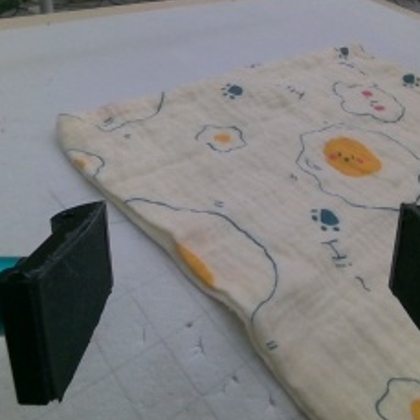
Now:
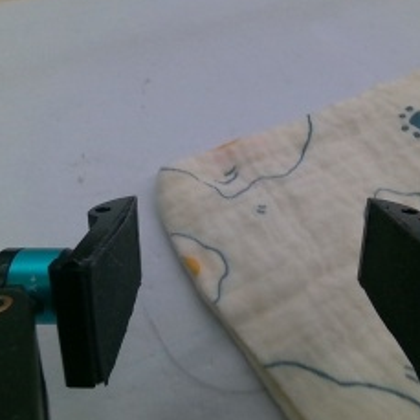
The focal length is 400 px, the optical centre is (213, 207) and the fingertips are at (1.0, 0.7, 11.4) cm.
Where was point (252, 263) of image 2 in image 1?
[120, 159]
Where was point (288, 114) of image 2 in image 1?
[149, 92]
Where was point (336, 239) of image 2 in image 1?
[175, 148]
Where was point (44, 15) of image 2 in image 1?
out of view
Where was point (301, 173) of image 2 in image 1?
[155, 119]
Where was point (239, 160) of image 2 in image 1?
[113, 113]
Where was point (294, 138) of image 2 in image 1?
[151, 102]
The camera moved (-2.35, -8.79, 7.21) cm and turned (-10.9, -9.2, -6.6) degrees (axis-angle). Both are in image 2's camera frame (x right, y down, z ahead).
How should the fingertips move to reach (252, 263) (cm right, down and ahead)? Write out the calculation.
In image 1: (120, 159)
Lens distortion: small
Without the rotation = (120, 159) rotated by (10.9, 9.2, 6.6) degrees = (194, 74)
Disparity in y = 74 − 263 = -189 px
Pixels from centre = 74 − 207 = -133 px
Depth = (focal length × move down − pixels from centre × move ahead) ÷ disparity = (400 × (-8.79) − (-133) × 7.21) ÷ (-189) = (-3516 − (-958.93)) ÷ (-189) = -2557.07 ÷ (-189) = 13.5 cm
Right of the camera = (x − centre x) × depth ÷ focal length = (252 − 213) × 13.5 ÷ 400 = 1.3 cm
Down from the camera = (y − centre y) × depth ÷ focal length = (263 − 207) × 13.5 ÷ 400 = 1.9 cm
Offset = (right, down, depth) − fingertips = (1.3, 1.9, 13.5) − (1.0, 0.7, 11.4) = (0.3, 1.2, 2.1) cm
If I closed now, would that point be between the fingertips? no
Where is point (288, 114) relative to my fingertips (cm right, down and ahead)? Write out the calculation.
In image 1: (149, 92)
Lens distortion: small
Without the rotation = (149, 92) rotated by (10.9, 9.2, 6.6) degrees = (230, 2)
Disparity in y = 2 − 114 = -112 px
Pixels from centre = 2 − 207 = -205 px
Depth = (focal length × move down − pixels from centre × move ahead) ÷ disparity = (400 × (-8.79) − (-205) × 7.21) ÷ (-112) = (-3516 − (-1478.05)) ÷ (-112) = -2037.95 ÷ (-112) = 18.2 cm
Right of the camera = (x − centre x) × depth ÷ focal length = (288 − 213) × 18.2 ÷ 400 = 3.4 cm
Down from the camera = (y − centre y) × depth ÷ focal length = (114 − 207) × 18.2 ÷ 400 = -4.2 cm
Offset = (right, down, depth) − fingertips = (3.4, -4.2, 18.2) − (1.0, 0.7, 11.4) = (2.4, -4.9, 6.8) cm
If I closed now, would that point be between the fingertips? no
